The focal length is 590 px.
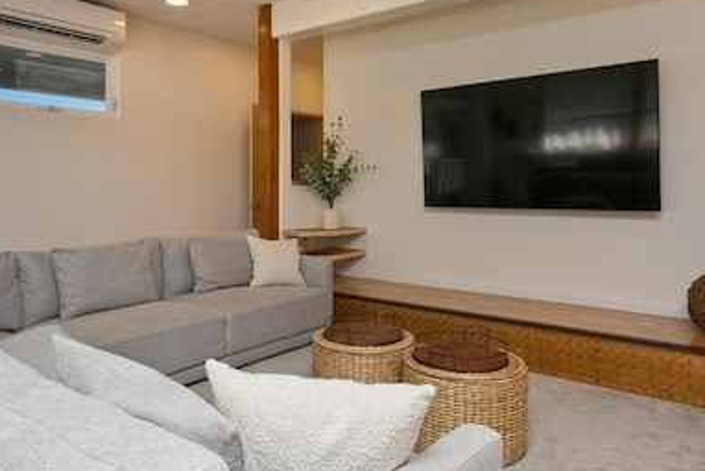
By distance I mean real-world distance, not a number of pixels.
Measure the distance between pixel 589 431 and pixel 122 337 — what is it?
220cm

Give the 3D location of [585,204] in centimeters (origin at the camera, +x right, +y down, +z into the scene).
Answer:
(147, -21, 386)

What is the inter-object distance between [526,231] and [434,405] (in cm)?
211

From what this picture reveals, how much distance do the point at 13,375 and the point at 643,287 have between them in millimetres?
3652

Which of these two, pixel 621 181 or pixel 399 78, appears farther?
pixel 399 78

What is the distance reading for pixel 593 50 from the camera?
3.84m

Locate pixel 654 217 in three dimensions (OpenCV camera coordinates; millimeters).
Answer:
(1819, -125, 3722)

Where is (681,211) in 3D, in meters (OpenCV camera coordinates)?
(1.93, -0.15, 3.62)

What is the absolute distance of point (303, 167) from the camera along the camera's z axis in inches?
195

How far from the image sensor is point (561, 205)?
3954mm

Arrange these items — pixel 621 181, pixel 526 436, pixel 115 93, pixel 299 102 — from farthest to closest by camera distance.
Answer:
1. pixel 299 102
2. pixel 115 93
3. pixel 621 181
4. pixel 526 436

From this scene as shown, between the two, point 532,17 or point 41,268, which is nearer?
point 41,268

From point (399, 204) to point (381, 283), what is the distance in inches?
26.0

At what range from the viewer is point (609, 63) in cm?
378

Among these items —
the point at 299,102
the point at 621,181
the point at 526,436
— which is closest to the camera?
the point at 526,436

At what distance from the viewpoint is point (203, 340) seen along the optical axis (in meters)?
3.21

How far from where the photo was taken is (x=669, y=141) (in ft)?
11.9

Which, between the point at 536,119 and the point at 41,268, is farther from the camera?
the point at 536,119

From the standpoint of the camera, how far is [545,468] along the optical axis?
2.45 meters

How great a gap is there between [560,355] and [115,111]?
12.4 feet

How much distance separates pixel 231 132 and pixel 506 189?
9.32 ft

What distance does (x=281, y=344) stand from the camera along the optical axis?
375cm

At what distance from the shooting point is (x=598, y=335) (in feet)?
11.0
